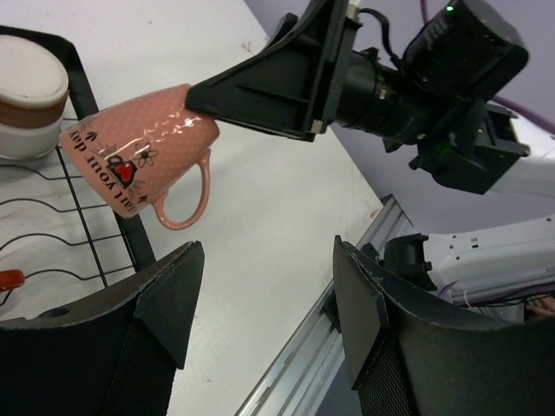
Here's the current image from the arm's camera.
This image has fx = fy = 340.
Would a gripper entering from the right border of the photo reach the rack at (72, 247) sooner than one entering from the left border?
no
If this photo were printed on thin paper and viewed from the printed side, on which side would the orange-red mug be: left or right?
left
